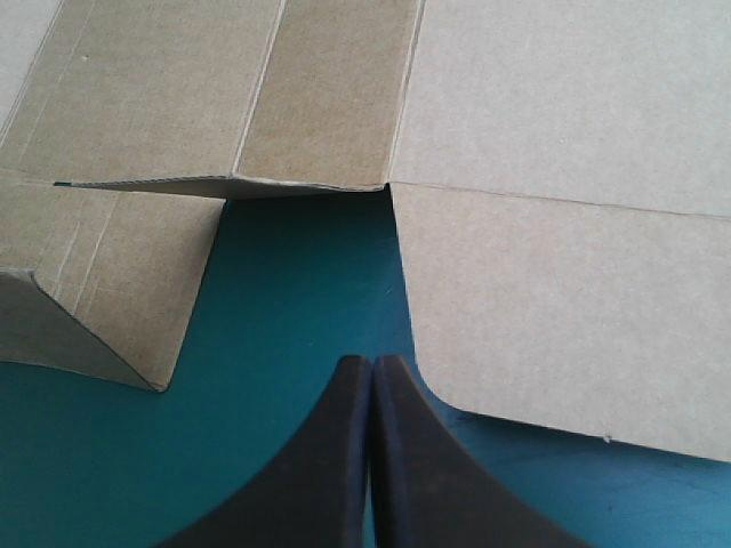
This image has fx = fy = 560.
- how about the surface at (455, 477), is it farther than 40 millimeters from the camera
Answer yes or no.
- Yes.
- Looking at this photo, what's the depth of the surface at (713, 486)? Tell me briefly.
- Roughly 207 millimeters from the viewpoint.
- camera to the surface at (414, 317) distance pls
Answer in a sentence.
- Its depth is about 247 millimeters.
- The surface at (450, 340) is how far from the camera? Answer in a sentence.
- It's 239 millimeters away.
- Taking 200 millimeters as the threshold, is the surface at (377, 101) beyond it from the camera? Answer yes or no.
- Yes.
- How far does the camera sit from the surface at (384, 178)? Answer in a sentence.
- It's about 276 millimeters away.
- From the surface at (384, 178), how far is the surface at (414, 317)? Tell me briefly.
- Best guess: 72 millimeters.
